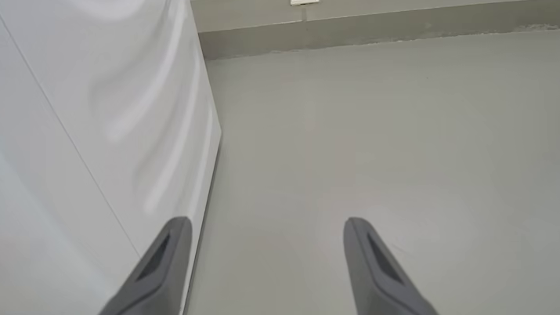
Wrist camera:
Compare the depth of pixel 475,139 and pixel 552,281. Which is farther?
Pixel 475,139
is the camera less than 50 cm away from pixel 94,225
Yes
Tell me the distance from the camera to pixel 211,3. Give it in cm. A rough figure will do.
116 cm
which one closer to camera, pixel 6,1 or pixel 197,90?
Pixel 6,1
